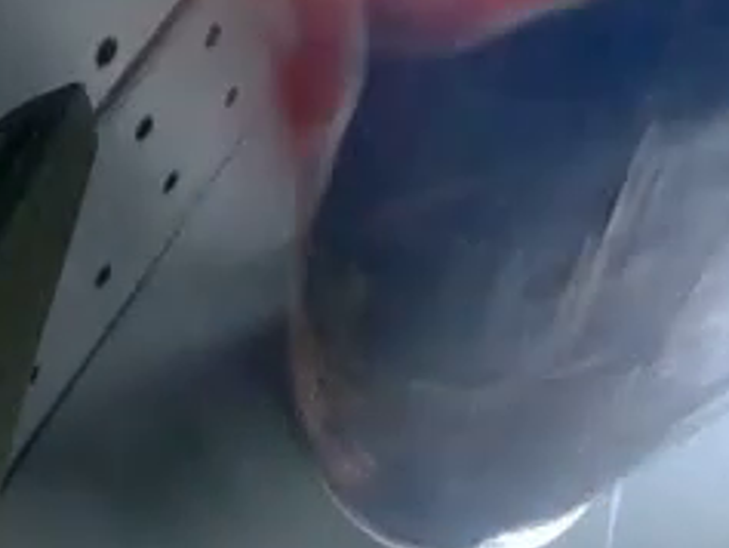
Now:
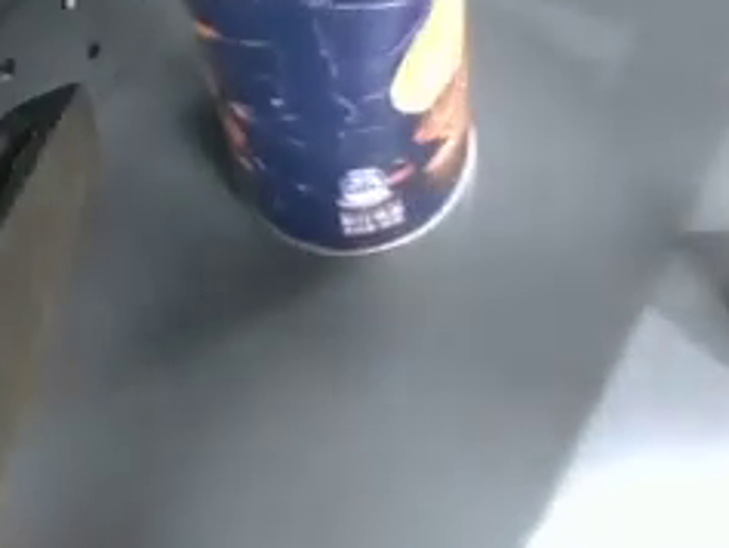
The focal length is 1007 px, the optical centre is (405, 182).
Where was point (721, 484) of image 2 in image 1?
out of view
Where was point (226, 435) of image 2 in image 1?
out of view
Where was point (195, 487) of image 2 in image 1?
out of view
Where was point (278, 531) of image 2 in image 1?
out of view
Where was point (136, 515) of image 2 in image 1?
out of view
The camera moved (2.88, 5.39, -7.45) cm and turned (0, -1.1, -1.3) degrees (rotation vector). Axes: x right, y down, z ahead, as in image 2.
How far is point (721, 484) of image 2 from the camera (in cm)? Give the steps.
In image 1: out of view, so can't triangulate
Depth ≈ 24.2 cm
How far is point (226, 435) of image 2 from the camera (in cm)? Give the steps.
In image 1: out of view, so can't triangulate
Depth ≈ 24.3 cm
